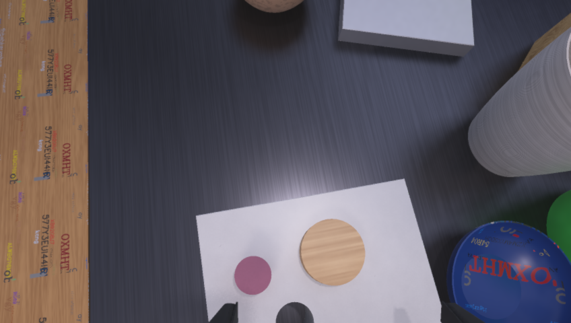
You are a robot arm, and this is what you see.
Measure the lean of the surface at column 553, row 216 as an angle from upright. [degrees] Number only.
11
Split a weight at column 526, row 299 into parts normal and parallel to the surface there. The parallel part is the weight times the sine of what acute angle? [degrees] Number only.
29
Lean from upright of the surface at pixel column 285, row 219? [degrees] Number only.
90
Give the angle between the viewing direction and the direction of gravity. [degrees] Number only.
17
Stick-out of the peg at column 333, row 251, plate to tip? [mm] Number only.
9
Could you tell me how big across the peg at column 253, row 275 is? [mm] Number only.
20
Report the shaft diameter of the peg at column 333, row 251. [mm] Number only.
38
